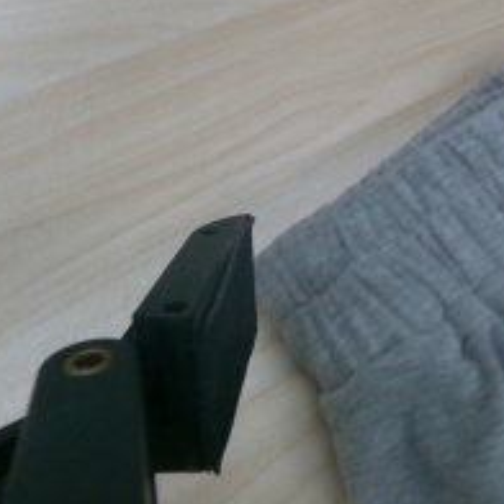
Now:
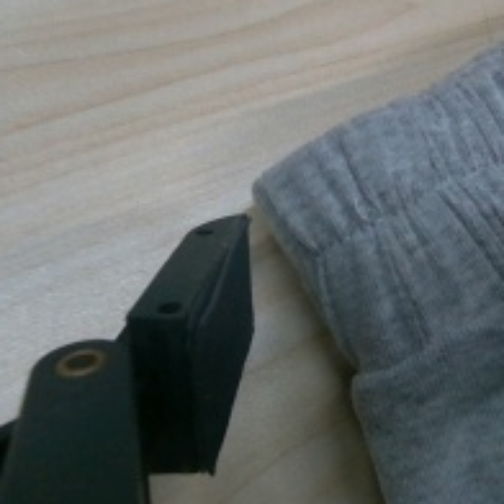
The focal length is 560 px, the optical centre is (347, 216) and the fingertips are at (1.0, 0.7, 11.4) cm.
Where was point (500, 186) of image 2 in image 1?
[410, 250]
